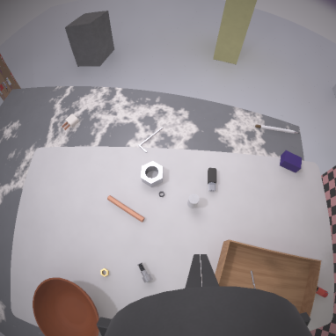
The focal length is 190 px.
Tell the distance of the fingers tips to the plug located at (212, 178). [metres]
0.223 metres

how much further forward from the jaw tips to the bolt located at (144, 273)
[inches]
4.8 inches

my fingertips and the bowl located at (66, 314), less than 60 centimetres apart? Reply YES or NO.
YES

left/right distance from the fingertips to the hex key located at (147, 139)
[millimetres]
left: 99 millimetres

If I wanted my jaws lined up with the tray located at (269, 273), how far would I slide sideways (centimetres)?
right: 13.4 centimetres

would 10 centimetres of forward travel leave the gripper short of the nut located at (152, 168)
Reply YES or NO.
YES

